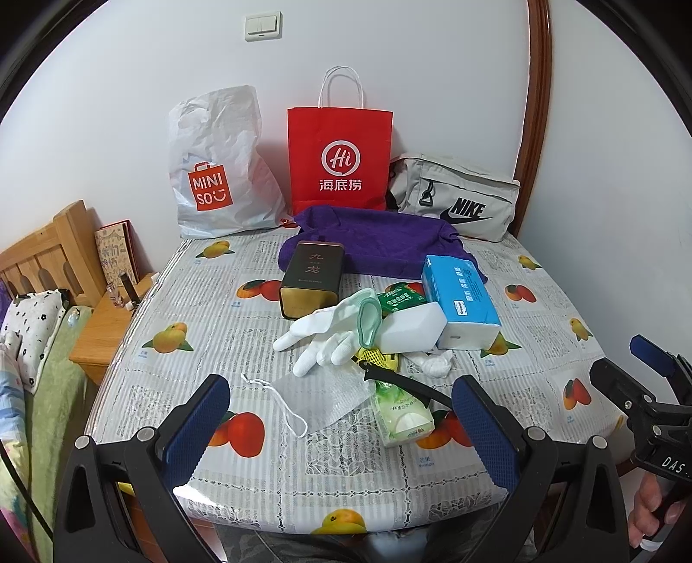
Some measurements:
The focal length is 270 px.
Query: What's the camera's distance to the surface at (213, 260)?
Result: ~485 millimetres
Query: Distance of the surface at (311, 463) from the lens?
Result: ~232 millimetres
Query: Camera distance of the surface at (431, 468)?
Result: ~226 millimetres
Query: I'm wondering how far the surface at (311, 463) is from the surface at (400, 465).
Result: ~91 millimetres
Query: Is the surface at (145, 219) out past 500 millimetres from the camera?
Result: Yep
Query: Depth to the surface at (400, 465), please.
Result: ~231 millimetres
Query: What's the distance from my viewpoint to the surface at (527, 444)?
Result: ~58 millimetres
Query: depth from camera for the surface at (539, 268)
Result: ~537 millimetres
